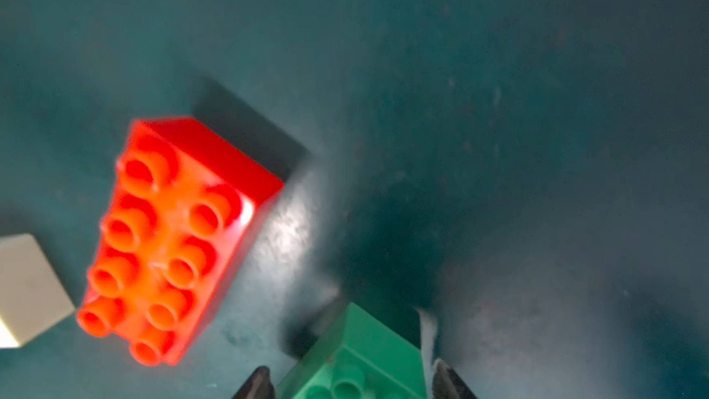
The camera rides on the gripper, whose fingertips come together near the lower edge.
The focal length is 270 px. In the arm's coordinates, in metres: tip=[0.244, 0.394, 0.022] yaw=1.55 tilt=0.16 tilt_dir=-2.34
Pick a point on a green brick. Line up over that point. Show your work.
Green brick: at (352, 393)
Going straight down, the gripper lands at: (344, 384)
Gap right in the picture: about 0.004 m
Gap up in the picture: about 0.012 m, ignoring height (the point only appears below the landing spot because of the viewpoint)
Picture right, in the arm's axes = (cos(yaw), sin(yaw)) = (cos(1.55), sin(1.55)) = (0.021, 1.000)
Picture up, in the arm's axes = (-sin(yaw), cos(yaw)) = (-1.000, 0.021)
Move = gap right * picture right + gap up * picture up = 0.004 * (0.021, 1.000) + 0.012 * (-1.000, 0.021) = (-0.012, 0.004) m
New position = tip + move = (0.244, 0.394) + (-0.012, 0.004) = (0.232, 0.398) m
Length of the move = sqrt((-0.012)^2 + 0.004^2) = 0.013 m
Lined up already (within 0.02 m)? 0.013 < 0.02, so yes
